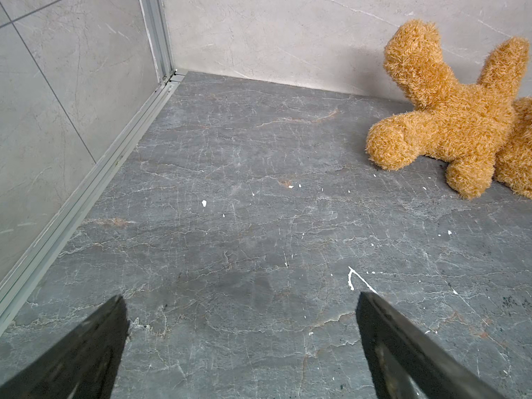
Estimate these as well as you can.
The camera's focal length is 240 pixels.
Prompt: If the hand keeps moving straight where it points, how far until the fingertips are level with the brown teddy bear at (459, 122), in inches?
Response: ~10.9in

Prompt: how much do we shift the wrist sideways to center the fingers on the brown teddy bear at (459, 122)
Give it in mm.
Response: Right: 313mm

